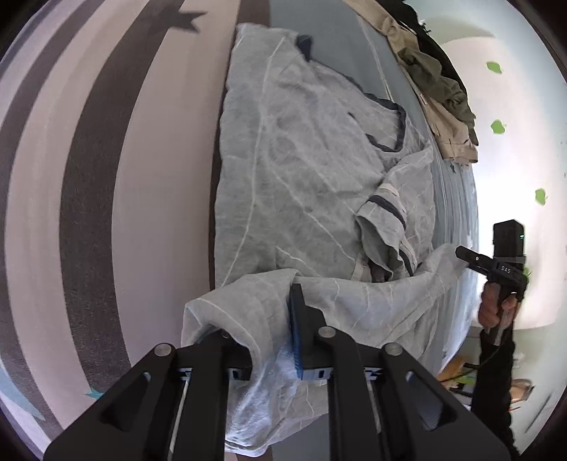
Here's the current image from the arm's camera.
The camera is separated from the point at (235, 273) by 12 cm.
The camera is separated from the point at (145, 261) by 11 cm.
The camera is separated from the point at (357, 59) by 24 cm.
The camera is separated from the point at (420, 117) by 35 cm.
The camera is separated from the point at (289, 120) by 14 cm.
